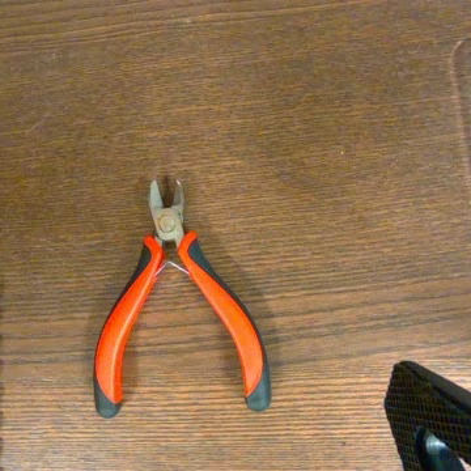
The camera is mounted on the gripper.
> How far does the hand have to reach forward to get level with the handle near (221, 298)?
Options: 8.1 centimetres | 16.0 centimetres | 31.4 centimetres
8.1 centimetres
> sideways offset the handle near (221, 298) vs gripper
1.4 centimetres to the right
